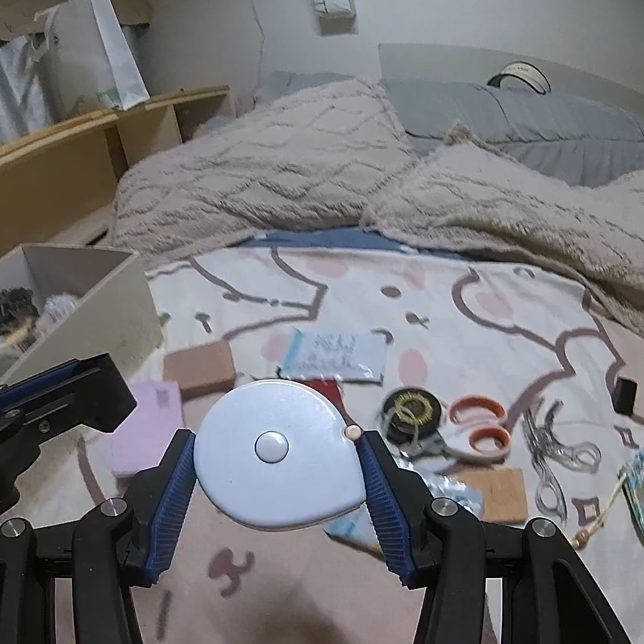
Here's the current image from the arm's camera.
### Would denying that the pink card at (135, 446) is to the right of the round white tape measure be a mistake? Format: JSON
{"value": "no"}

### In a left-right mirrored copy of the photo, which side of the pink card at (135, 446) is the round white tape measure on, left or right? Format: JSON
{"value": "left"}

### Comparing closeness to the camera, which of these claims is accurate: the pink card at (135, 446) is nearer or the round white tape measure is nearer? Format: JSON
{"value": "the round white tape measure is nearer"}

